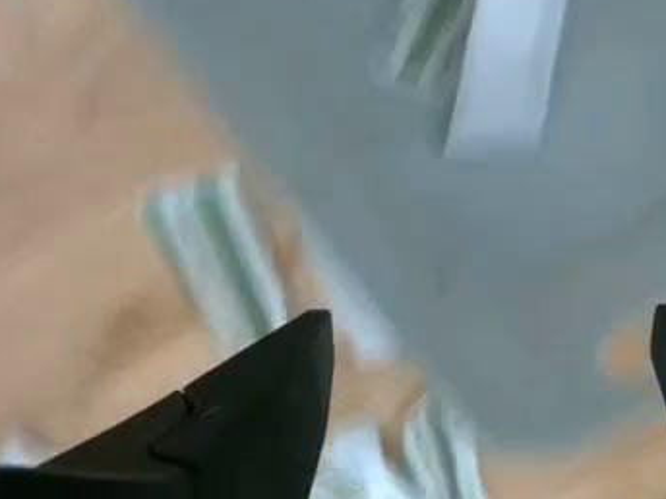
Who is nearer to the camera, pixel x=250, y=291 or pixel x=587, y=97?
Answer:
pixel x=587, y=97
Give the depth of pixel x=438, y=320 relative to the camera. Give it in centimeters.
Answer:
approximately 24.0 centimetres
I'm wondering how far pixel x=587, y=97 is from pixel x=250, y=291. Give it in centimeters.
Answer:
approximately 13.5 centimetres
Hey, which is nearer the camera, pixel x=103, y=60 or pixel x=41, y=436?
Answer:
pixel x=103, y=60
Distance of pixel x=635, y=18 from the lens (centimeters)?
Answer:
approximately 18.1 centimetres
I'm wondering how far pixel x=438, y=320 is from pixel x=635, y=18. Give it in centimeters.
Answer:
approximately 12.8 centimetres
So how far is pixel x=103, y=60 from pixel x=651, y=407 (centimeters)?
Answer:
approximately 25.3 centimetres
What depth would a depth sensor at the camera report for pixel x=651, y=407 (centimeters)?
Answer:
approximately 26.4 centimetres
